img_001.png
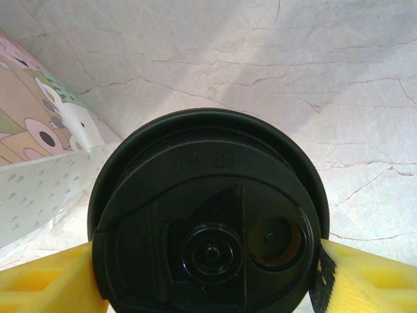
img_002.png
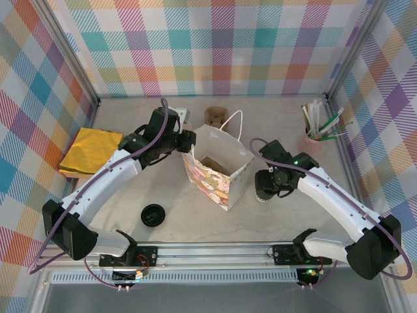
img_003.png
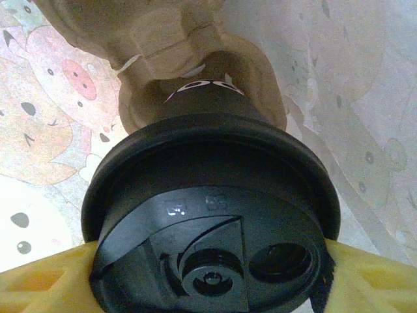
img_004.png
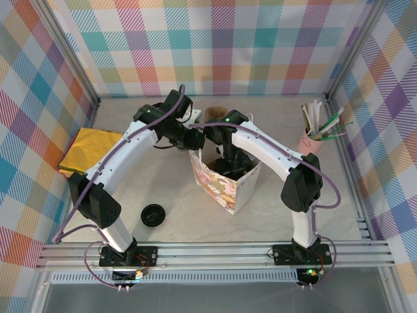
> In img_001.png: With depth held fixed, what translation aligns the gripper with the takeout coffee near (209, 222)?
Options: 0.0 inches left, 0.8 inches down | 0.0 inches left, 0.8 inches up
0.0 inches left, 0.8 inches up
